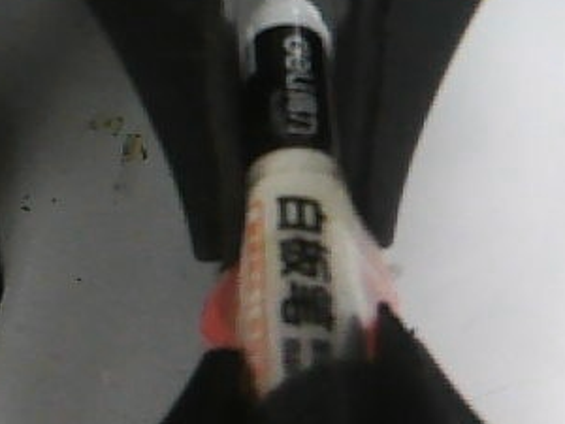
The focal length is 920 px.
depth to the point at 64,247: 107.8 centimeters
farther target (the point at 59,108, the point at 390,65): the point at 59,108
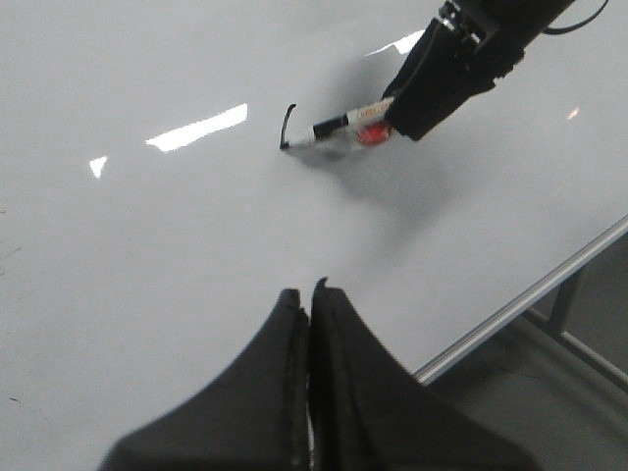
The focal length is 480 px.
depth to the point at 342,440: 6.6 centimeters
farther target (the point at 449,170, the point at 27,75): the point at 449,170
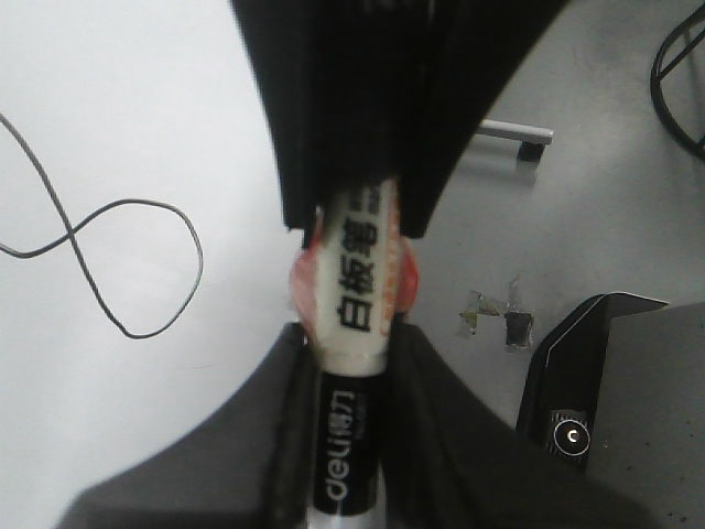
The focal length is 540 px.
depth to the point at 273,185: 38.5 centimeters
farther target (the point at 668,497, the point at 438,395): the point at 668,497
